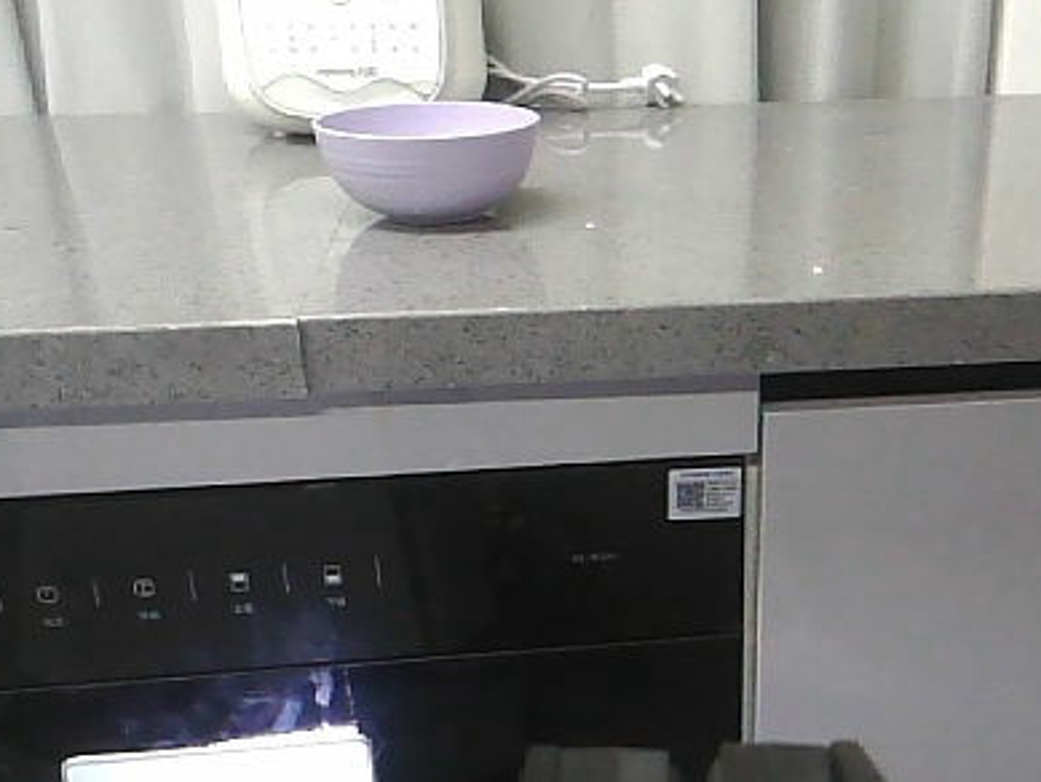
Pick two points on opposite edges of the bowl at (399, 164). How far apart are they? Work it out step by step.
Physical size ~ 11.5 cm
Edge pixels: (327, 164), (528, 164)
Apparent size = 528 - 327 = 201 px
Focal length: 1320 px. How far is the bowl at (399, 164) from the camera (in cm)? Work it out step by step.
Distance from the camera = focal length * physical size / apparent size = 1320 * 11.5 / 201 = 75.5 cm
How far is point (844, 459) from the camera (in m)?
0.707
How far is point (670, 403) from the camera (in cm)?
68.2
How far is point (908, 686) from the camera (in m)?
0.771
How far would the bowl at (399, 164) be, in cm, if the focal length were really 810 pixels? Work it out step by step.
Distance from the camera = focal length * physical size / apparent size = 810 * 11.5 / 201 = 46.3 cm
